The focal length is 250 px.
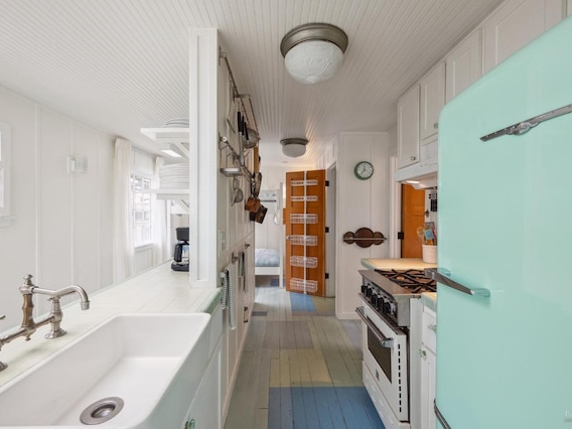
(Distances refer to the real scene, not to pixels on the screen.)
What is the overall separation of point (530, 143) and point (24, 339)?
1541 millimetres

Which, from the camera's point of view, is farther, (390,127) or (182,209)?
(390,127)

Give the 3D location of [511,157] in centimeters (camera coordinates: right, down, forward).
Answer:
(55, -14, 64)

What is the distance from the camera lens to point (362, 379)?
2.08m

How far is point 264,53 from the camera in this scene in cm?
166

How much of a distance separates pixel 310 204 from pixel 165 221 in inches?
111

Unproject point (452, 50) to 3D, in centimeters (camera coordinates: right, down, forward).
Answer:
(102, -101, 159)

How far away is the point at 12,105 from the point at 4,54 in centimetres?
81

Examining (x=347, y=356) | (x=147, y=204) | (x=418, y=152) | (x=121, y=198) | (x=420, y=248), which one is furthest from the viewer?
(x=147, y=204)

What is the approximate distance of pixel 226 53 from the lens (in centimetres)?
163

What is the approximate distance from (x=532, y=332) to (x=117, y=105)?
10.6 feet

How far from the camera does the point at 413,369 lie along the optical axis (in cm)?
135

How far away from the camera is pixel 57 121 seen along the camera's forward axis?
8.75ft

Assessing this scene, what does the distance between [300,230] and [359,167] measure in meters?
1.53

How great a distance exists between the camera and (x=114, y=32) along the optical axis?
4.69 feet

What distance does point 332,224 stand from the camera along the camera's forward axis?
4.28 m

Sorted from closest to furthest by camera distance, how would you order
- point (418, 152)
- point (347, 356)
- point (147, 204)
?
point (418, 152)
point (347, 356)
point (147, 204)

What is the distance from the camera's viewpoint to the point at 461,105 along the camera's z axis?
0.82 m

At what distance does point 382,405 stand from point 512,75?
1.75m

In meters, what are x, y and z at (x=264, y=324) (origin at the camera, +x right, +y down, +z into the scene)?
(-0.27, 1.35, 3.09)

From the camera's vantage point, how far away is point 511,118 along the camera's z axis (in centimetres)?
63
